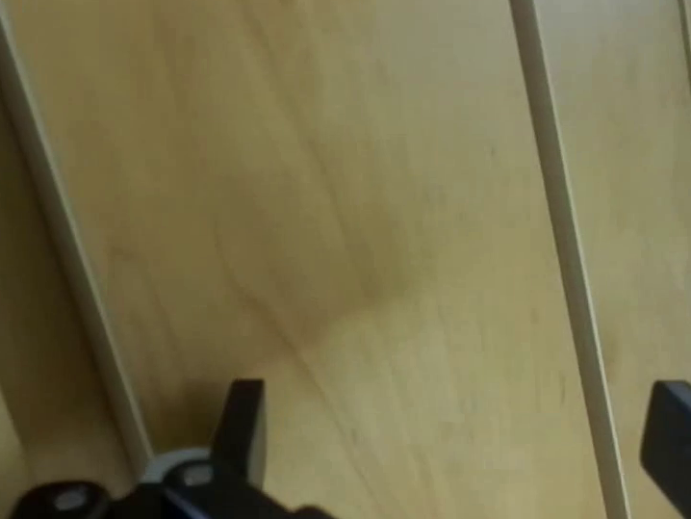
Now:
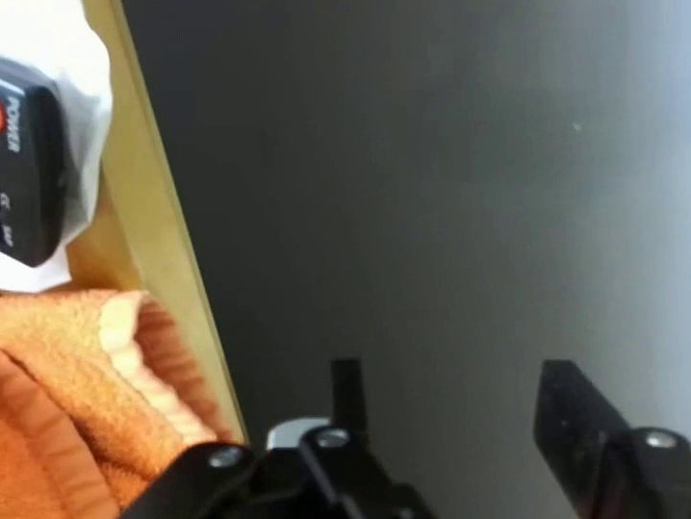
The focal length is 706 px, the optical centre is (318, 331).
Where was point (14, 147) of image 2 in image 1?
out of view
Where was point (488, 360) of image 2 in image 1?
out of view
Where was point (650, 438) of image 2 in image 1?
on the gripper
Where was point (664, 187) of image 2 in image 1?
out of view
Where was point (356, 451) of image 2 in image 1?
on the gripper
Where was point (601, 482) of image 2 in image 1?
on the gripper
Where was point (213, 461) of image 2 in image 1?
on the gripper
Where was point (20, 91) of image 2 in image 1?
out of view
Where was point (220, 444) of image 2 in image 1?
on the gripper
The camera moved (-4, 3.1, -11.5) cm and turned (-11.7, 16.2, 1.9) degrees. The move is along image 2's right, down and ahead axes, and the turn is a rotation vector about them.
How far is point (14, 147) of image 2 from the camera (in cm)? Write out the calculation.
In image 1: out of view, so can't triangulate
Depth by eye ≈ 16.7 cm
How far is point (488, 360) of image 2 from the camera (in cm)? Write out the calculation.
In image 1: out of view, so can't triangulate
Depth by eye ≈ 44.1 cm
